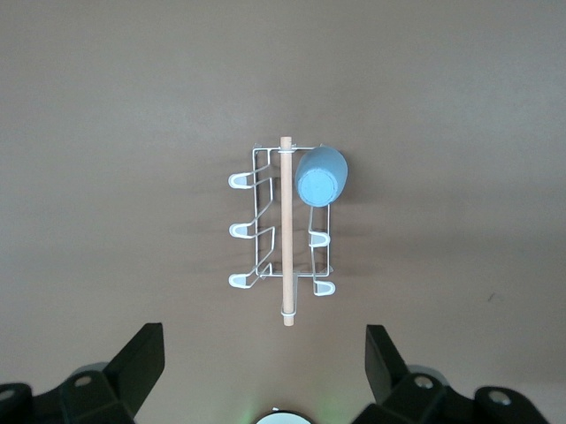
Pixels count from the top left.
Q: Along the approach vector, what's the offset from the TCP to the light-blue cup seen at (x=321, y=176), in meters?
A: 0.283 meters.
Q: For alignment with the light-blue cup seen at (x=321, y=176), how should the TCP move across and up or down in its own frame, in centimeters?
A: Right 5.5 centimeters and up 8.8 centimeters.
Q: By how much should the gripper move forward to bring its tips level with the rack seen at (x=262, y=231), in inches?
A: 17.4 inches.
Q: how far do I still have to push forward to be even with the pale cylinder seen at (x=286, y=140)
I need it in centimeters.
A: 26.8 centimeters.
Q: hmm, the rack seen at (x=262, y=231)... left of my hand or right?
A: Left.
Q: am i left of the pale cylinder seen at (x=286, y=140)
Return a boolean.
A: True
